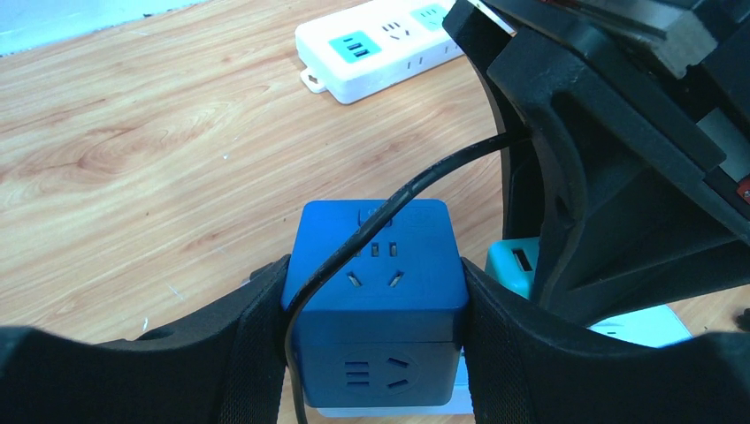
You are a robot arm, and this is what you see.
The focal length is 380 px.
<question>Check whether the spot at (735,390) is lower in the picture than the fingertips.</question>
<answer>Yes.</answer>
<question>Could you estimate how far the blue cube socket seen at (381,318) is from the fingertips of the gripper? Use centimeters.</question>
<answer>3.8 cm.</answer>
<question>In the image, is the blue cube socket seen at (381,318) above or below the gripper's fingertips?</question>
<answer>Below.</answer>
